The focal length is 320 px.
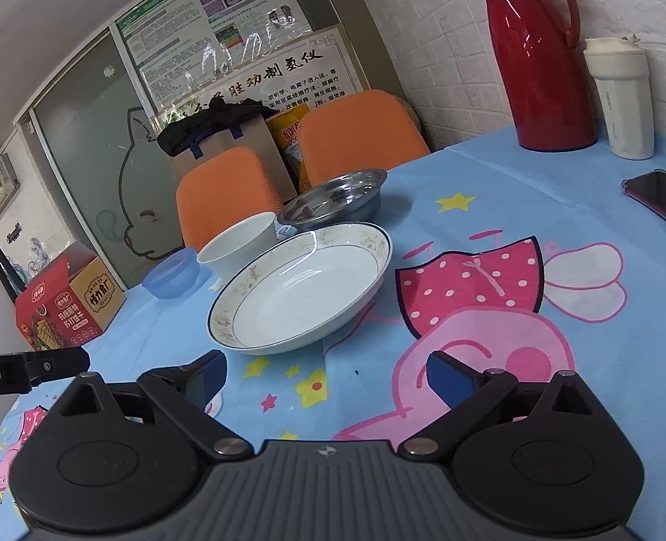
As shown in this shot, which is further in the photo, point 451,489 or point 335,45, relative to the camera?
point 335,45

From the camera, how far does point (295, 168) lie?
4.112ft

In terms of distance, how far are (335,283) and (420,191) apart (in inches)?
7.49

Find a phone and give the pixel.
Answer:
[653,195]

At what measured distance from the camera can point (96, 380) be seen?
0.070 meters

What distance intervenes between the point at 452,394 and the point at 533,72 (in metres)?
0.431

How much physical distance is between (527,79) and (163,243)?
1680 millimetres

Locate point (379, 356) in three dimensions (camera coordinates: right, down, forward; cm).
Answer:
(2.9, 5.4, 19.9)

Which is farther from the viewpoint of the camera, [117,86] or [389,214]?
[117,86]

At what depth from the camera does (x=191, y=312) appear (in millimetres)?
378

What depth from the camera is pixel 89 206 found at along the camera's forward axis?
55.13 inches

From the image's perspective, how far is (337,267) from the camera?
1.017ft

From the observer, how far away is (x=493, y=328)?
17.8cm

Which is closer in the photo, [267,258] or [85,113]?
[267,258]

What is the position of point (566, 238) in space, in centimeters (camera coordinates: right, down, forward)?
(18.4, -2.5, 20.8)

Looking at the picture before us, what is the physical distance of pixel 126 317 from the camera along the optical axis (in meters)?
0.465

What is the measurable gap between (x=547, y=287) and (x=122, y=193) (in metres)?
1.777

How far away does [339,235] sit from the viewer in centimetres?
32.9
